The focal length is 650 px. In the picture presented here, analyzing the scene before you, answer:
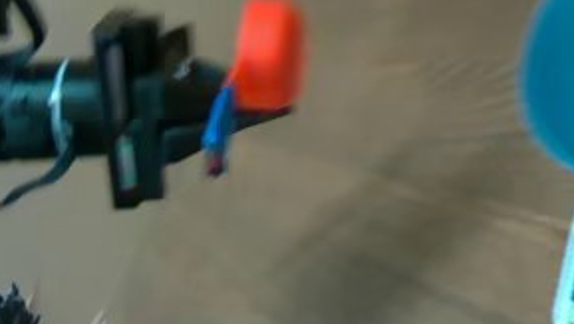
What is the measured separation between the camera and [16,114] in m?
0.340

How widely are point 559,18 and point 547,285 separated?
0.168 m

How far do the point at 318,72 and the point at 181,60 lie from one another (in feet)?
1.371

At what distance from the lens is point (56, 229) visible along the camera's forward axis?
0.959 metres

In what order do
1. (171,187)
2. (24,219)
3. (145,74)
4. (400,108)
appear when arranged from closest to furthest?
(145,74), (400,108), (24,219), (171,187)

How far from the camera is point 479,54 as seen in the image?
0.550 m

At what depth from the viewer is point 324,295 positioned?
1.934 feet

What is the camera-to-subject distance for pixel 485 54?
54.2 cm

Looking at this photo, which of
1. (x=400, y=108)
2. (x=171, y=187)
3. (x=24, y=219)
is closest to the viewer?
(x=400, y=108)

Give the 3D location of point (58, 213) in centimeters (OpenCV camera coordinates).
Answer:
(-31.8, 7.0, 95.5)

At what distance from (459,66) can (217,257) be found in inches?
14.83

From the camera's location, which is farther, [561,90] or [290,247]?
[290,247]

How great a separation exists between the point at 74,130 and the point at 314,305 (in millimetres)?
318

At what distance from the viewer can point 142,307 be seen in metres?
0.897

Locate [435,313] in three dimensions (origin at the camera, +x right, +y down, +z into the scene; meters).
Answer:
(0.109, 0.109, 0.472)

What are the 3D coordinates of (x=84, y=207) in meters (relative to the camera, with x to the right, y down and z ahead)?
(-0.288, 0.063, 0.970)

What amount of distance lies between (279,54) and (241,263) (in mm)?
436

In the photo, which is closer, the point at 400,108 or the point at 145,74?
the point at 145,74

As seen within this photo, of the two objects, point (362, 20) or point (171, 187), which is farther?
point (171, 187)

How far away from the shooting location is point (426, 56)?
2.014 ft

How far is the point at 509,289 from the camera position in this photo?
42.6 centimetres

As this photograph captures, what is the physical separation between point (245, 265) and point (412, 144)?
0.825 feet

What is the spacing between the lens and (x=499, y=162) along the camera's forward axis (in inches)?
18.88
